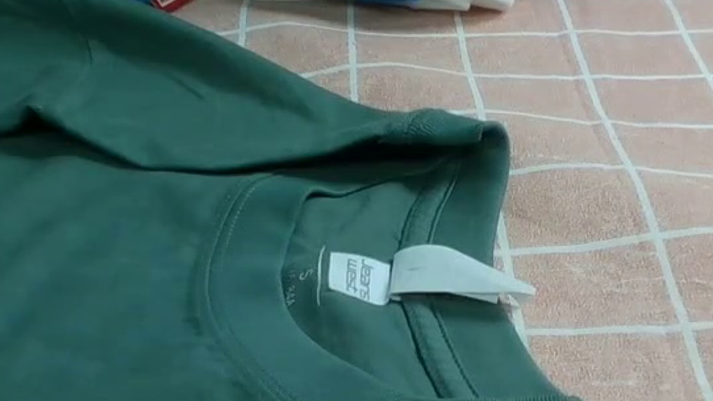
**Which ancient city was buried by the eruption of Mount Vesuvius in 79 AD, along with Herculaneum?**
Pompeii

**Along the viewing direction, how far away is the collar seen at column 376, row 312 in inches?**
Approx. 13.7 inches

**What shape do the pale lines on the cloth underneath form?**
A grid of rough squares

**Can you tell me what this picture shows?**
A green shirt with a white label at its neckline lies on a pinkish cloth with a white grid pattern.

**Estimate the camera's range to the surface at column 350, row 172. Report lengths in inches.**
Approx. 16.1 inches

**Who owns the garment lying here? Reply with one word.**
Unknown

